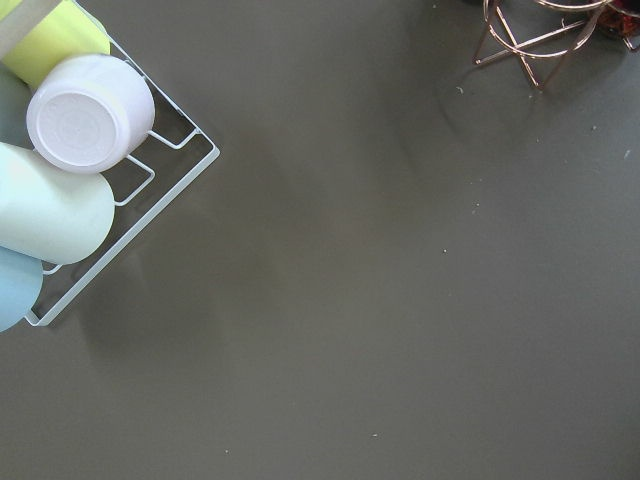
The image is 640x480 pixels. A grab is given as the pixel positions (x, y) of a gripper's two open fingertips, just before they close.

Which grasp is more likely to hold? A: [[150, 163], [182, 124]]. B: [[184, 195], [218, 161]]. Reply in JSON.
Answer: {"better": "A", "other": "misses"}

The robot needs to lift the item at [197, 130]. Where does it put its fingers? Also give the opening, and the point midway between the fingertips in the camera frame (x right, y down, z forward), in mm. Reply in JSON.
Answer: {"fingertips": [[148, 144], [174, 126]], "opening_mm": 28, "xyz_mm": [-141, -95, 412]}

